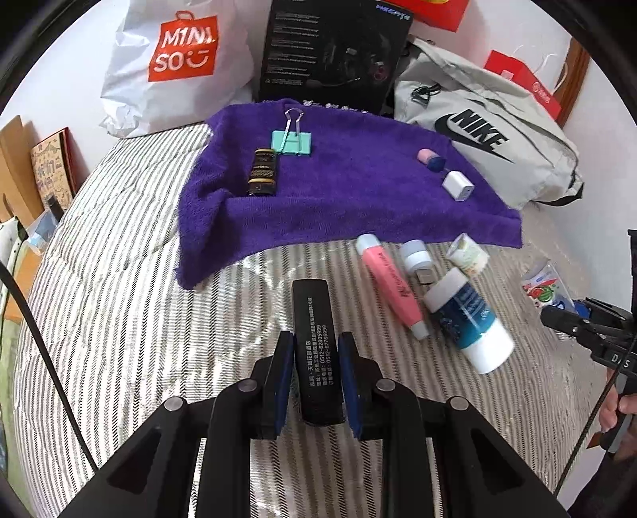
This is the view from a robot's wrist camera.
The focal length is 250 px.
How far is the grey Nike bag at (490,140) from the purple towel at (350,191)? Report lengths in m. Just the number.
0.279
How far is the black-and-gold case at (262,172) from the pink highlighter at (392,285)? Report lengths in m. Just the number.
0.144
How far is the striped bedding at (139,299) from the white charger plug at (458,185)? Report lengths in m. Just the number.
0.334
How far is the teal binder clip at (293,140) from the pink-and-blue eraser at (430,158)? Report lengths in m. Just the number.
0.184
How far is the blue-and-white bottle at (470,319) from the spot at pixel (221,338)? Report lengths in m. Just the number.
0.156
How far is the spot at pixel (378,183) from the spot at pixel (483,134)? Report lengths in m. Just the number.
0.237
